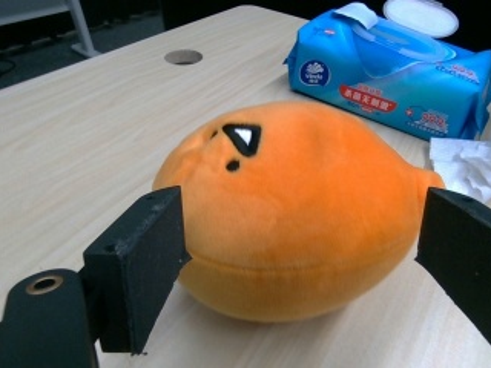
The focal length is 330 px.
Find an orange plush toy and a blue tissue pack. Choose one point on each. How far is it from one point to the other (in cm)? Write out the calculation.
Orange plush toy: pixel (303, 193), depth: about 13.2 cm
Blue tissue pack: pixel (392, 74), depth: about 31.5 cm
Gap across the image: about 14.8 cm
Depth gap = 31.5 - 13.2 = 18.3 cm
Total distance = sqrt(gap across the image^2 + depth gap^2) = sqrt(14.8^2 + 18.3^2) = 23.5 cm
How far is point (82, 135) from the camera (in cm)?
30.7
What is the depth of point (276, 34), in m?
0.52
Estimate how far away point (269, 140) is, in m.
0.14
